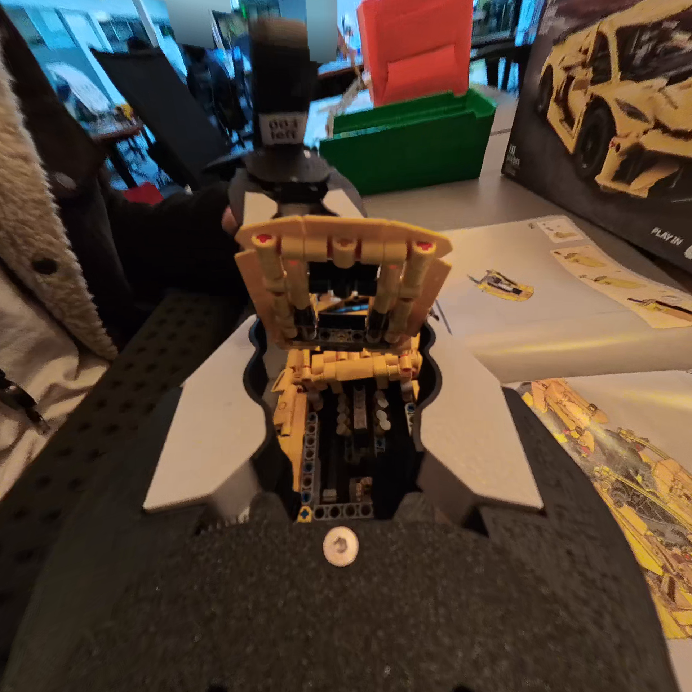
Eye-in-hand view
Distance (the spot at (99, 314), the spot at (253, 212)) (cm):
21.9
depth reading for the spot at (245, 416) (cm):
8.0
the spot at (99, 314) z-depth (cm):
30.6
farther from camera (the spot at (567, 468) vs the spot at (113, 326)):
spot at (113, 326)
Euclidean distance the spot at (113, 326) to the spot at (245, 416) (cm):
33.9
